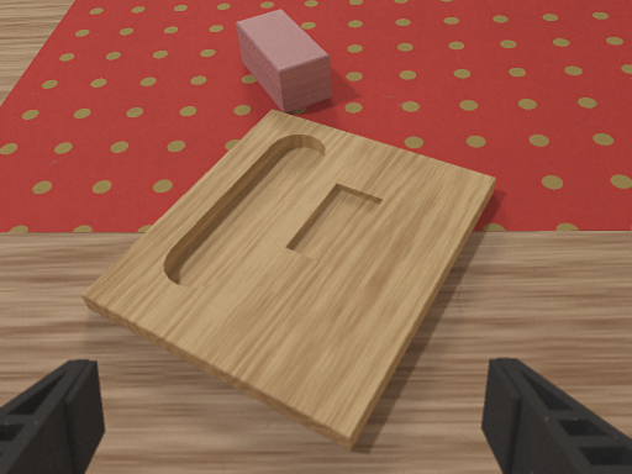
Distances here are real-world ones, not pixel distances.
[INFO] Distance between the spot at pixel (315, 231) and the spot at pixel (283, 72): 3.7 inches
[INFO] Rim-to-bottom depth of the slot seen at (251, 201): 0.3 inches
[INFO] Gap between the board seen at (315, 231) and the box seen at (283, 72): 0.3 inches
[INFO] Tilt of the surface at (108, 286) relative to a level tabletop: 0 degrees
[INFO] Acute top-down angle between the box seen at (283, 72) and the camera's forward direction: 22 degrees
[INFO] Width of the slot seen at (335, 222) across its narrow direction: 0.9 inches
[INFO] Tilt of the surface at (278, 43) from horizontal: 0 degrees
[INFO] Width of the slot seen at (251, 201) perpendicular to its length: 1.1 inches
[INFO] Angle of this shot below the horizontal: 47 degrees
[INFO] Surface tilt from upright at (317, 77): 0 degrees
